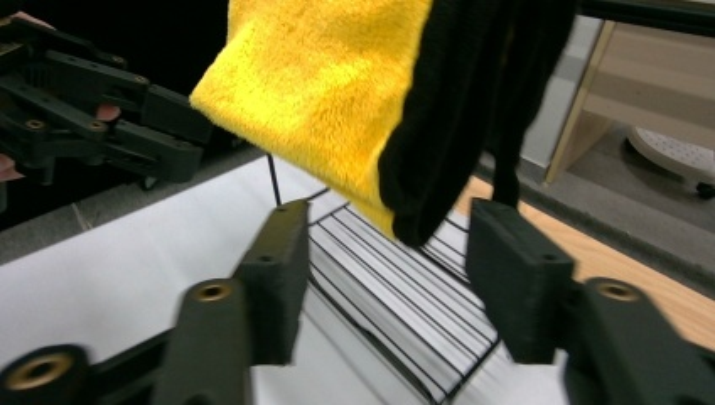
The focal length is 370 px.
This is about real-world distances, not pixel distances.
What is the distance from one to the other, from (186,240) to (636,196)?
1.585 meters

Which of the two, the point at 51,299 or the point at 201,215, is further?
the point at 201,215

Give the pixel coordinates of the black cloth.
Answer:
(471, 102)

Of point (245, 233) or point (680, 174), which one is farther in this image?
point (680, 174)

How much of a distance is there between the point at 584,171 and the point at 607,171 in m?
0.096

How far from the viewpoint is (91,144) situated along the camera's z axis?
0.175 meters

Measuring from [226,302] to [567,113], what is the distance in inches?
58.00

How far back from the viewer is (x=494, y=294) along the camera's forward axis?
0.274 feet

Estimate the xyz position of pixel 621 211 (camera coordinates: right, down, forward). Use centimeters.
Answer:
(95.8, 3.4, 131.7)

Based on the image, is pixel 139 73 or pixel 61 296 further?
pixel 139 73

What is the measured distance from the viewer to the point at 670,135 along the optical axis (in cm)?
110.1

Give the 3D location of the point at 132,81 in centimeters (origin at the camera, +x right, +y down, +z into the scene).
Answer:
(-13.2, -7.1, 21.4)

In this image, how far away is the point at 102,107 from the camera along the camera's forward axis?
0.221 meters

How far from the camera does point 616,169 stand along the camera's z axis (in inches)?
59.43

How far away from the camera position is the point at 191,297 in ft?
0.206

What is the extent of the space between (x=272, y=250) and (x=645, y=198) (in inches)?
67.01

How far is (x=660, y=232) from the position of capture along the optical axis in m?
1.235

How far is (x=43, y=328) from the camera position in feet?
1.049
